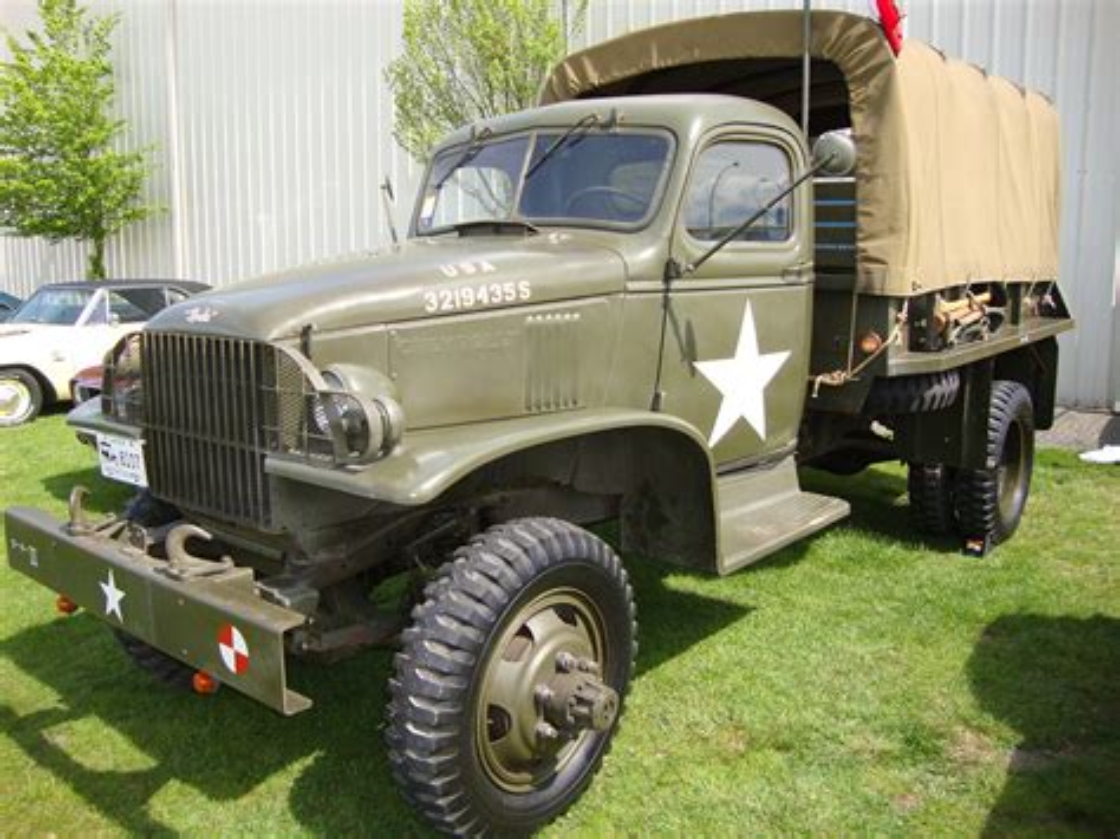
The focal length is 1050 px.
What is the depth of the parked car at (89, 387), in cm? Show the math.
Endpoints: (102, 365), (73, 403)
Real size ≈ 33.2 cm
Apparent size = √((102 - 73)² + (403 - 365)²) = 48 px
Distance from the camera = focal length · real size / apparent size = 1050 · 33.2 / 48 = 726.2 cm
